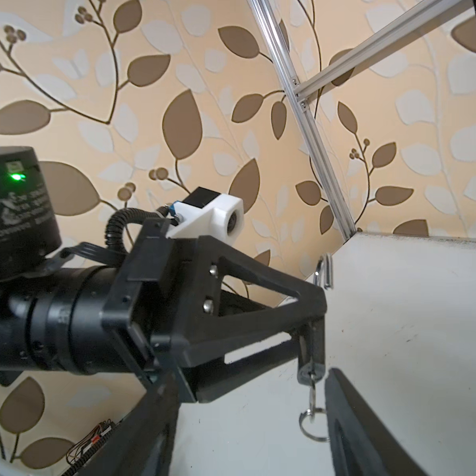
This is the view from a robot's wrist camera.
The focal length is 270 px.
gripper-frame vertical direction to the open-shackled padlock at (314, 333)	down
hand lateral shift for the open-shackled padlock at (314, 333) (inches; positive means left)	-1.4
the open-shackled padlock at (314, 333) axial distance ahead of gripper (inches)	1.7
